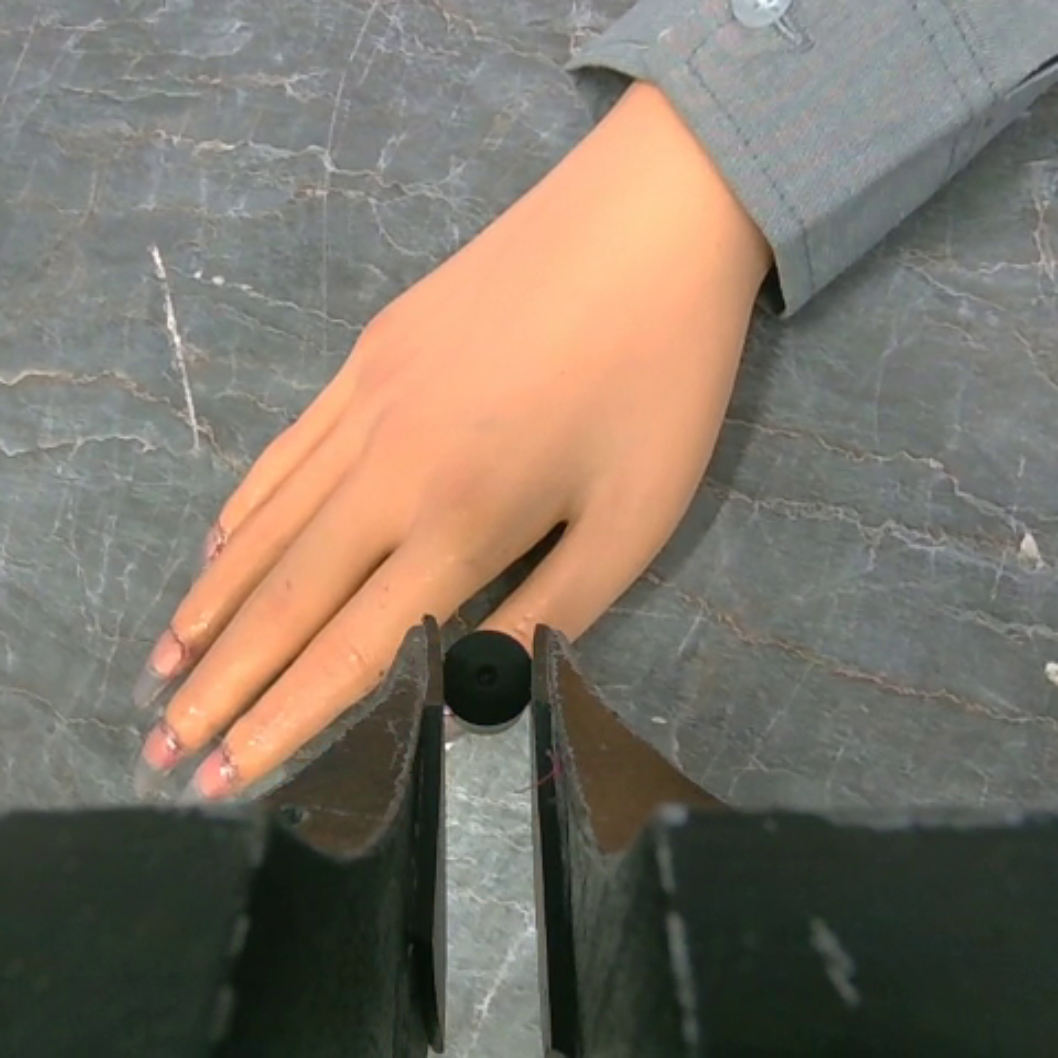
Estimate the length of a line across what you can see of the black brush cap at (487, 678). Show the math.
Actual size: about 1.5 cm
Opposite edges: (487, 631), (487, 730)
Size in pixels = 730 - 631 = 99 px
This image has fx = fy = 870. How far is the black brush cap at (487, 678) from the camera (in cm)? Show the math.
Distance from the camera = focal length * actual size / size in pixels = 870 * 1.5 / 99 = 13.2 cm
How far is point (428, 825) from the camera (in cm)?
8.3
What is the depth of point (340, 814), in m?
0.08
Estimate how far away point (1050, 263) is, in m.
0.19
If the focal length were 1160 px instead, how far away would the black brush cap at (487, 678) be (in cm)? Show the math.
Distance from the camera = focal length * actual size / size in pixels = 1160 * 1.5 / 99 = 17.6 cm
